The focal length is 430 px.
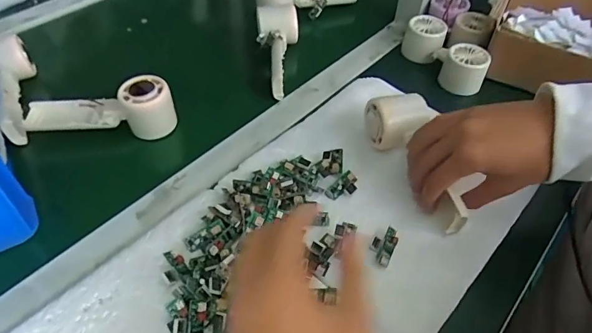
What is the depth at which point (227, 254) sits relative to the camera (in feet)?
1.23

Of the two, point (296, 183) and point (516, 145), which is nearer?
point (516, 145)

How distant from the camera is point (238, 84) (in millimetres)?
945

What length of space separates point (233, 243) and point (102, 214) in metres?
0.23

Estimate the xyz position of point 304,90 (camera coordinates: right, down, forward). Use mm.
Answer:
(11, -101, 562)

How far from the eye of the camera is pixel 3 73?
1.659 feet

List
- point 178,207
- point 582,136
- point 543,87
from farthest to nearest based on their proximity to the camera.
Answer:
point 178,207 > point 543,87 > point 582,136

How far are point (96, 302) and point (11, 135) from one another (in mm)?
244

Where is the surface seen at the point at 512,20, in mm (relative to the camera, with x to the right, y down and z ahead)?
(319, -215, 628)

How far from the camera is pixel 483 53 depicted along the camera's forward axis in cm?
55.1

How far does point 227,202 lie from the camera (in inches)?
16.60

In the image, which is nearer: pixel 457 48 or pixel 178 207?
pixel 178 207

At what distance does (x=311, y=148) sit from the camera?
0.48m

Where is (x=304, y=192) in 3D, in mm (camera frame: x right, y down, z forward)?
(8, 26, 422)

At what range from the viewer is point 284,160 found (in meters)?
0.46

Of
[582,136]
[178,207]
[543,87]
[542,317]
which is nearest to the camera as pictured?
[582,136]

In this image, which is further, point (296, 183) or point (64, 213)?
point (64, 213)

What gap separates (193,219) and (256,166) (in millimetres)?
88

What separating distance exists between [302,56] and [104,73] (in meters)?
0.47

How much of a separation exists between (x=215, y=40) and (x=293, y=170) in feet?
1.91

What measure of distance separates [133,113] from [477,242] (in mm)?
381

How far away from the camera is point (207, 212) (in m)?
0.41

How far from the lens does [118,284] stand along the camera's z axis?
36.7cm
